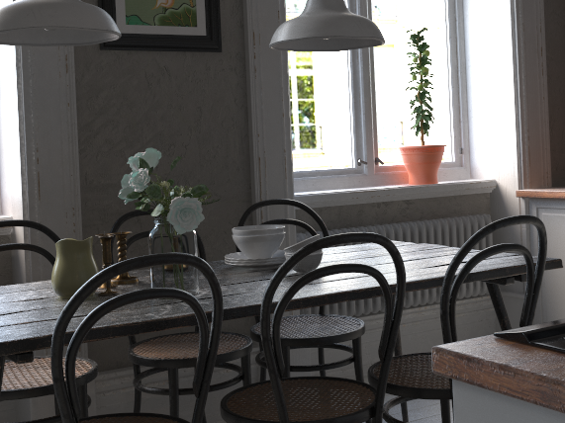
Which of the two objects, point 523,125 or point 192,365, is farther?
point 523,125

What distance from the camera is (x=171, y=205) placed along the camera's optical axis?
2302mm

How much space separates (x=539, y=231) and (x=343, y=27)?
2.77ft

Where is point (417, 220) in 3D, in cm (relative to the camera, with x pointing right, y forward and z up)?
(68, 441, -5)

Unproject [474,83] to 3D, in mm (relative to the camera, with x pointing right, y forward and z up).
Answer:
(1052, 4736, 702)

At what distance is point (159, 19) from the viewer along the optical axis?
3512 mm

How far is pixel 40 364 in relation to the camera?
2997 millimetres

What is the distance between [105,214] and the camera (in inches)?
136

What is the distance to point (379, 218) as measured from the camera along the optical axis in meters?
4.36

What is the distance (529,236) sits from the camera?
4.47 meters

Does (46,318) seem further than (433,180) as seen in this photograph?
No

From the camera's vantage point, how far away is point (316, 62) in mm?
8502

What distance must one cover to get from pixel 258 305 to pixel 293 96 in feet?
20.5

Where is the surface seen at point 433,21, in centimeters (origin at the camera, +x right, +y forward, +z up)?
(162, 920, 203)

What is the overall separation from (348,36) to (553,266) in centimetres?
99

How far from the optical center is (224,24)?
3.66 meters

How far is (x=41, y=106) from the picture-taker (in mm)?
3278

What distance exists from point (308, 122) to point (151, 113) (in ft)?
16.5

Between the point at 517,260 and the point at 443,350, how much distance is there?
177cm

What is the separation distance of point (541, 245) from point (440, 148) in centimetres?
204

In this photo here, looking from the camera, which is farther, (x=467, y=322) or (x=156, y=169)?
(x=467, y=322)

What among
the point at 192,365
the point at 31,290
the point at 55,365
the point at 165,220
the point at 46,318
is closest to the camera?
the point at 55,365

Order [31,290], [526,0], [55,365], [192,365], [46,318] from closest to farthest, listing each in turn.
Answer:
[55,365], [46,318], [31,290], [192,365], [526,0]
